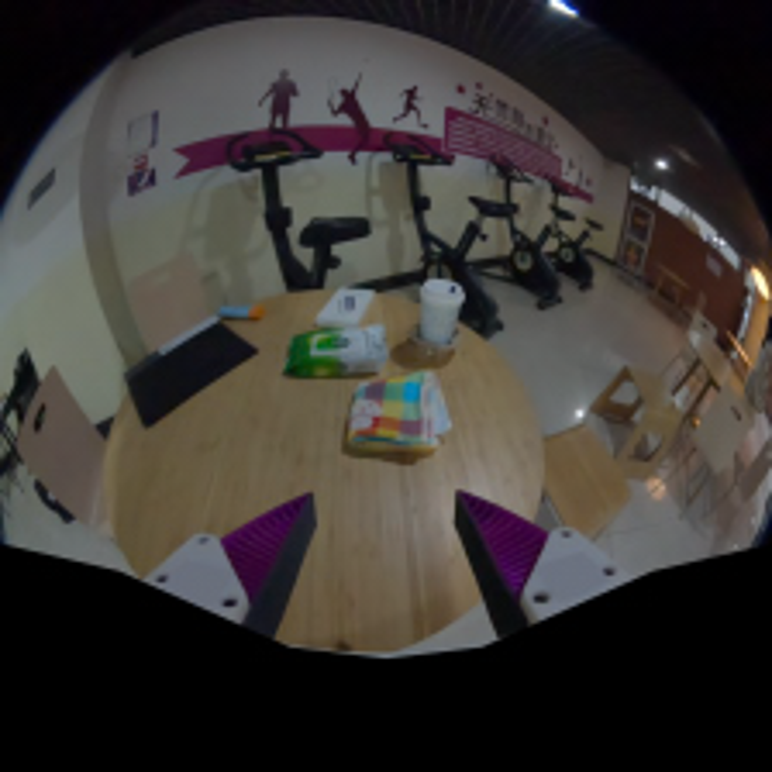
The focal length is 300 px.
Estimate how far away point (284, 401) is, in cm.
53.7
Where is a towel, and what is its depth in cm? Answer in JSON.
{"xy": [408, 415], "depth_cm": 46.7}
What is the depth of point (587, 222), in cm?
290.2
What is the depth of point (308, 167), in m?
1.645
